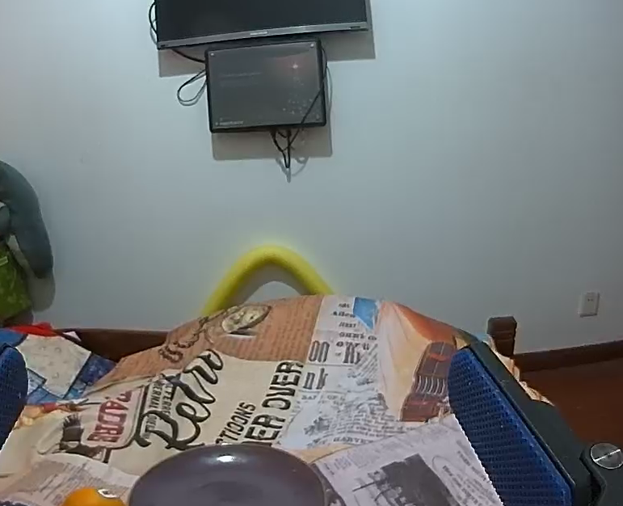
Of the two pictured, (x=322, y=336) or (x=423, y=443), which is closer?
(x=423, y=443)

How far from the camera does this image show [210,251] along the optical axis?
70.02 inches

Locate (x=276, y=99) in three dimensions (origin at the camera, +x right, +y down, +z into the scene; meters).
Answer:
(-0.106, -0.497, 1.567)

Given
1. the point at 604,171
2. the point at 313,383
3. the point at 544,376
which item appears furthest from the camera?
the point at 544,376

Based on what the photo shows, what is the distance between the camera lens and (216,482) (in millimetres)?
486

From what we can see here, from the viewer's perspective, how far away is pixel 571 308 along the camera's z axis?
176.9 cm

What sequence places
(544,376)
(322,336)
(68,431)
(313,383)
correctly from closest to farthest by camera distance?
(68,431) < (313,383) < (322,336) < (544,376)

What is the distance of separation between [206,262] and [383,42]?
0.997 metres

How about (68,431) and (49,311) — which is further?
(49,311)

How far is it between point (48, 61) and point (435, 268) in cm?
165.3

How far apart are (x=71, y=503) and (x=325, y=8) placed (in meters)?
1.542

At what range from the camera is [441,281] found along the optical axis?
1.762 m

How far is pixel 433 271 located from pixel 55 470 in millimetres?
1484

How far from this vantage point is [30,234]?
1.680 meters

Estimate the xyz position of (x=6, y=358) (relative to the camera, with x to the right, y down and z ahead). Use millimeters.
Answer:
(-65, 25, 93)

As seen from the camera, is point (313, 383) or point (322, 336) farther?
point (322, 336)

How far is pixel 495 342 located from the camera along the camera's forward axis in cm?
110.7

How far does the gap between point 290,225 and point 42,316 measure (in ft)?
3.674

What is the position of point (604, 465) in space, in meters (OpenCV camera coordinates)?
(0.053, 0.038, 0.072)

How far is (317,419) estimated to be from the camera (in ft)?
2.131

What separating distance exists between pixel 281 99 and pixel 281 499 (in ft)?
4.376

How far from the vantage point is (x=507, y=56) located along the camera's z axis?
5.130 feet

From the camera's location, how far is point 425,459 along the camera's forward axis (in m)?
0.527
